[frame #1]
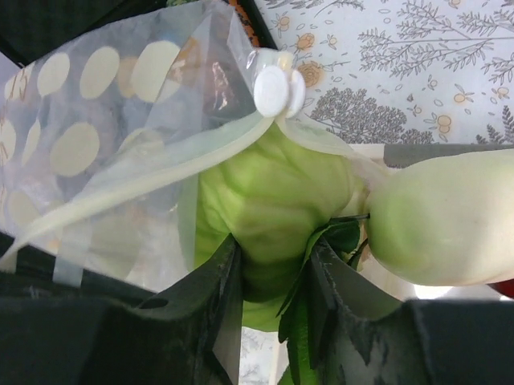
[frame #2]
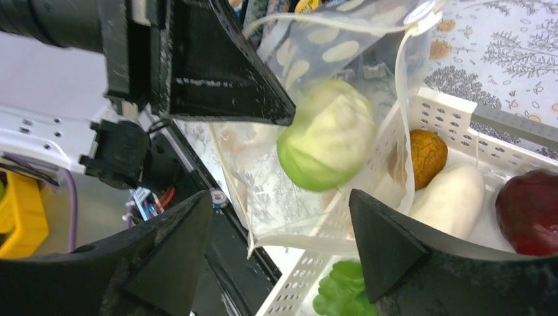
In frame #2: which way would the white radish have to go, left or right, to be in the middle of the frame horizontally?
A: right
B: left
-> B: left
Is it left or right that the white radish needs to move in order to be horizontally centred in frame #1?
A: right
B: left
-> B: left
